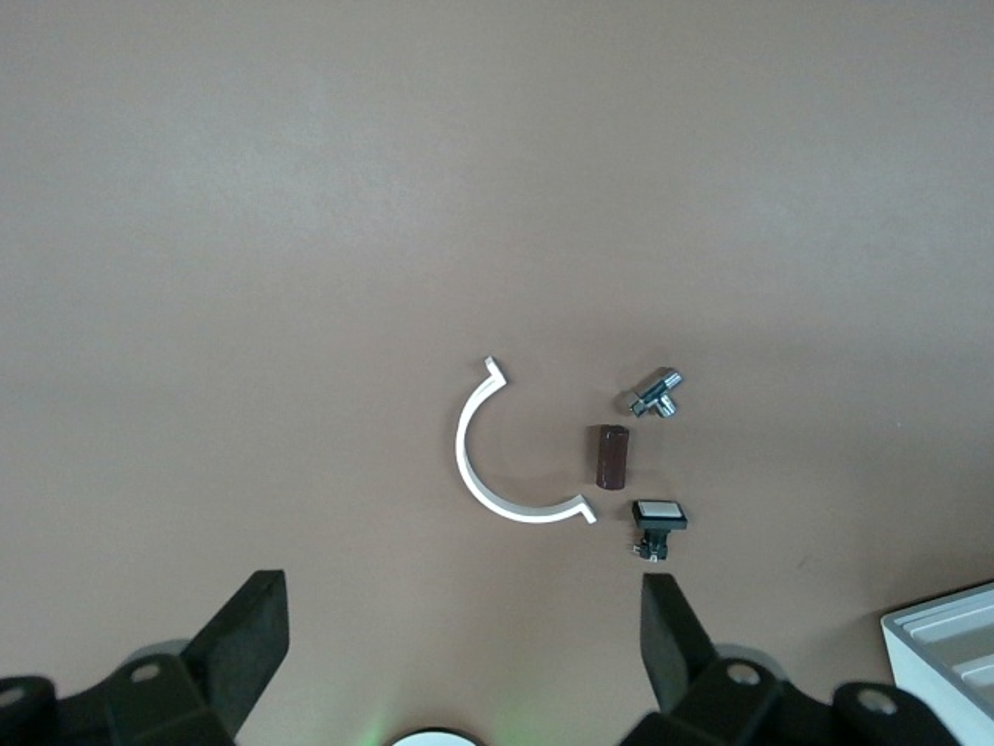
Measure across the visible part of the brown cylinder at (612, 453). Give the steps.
Actual size ≈ 6.4 cm
Edges: (610, 489), (614, 427)
Size in the image = √((614 − 610)² + (489 − 427)²) = 62 px
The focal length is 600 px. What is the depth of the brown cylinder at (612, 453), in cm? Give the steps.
Depth = focal length × actual size / size in the image = 600 × 6.4 / 62 = 61.9 cm
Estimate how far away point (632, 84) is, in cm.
55.1
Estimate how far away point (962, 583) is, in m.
0.666
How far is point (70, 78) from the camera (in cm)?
54.3
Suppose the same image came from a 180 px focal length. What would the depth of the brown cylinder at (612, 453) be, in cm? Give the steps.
Depth = focal length × actual size / size in the image = 180 × 6.4 / 62 = 18.6 cm
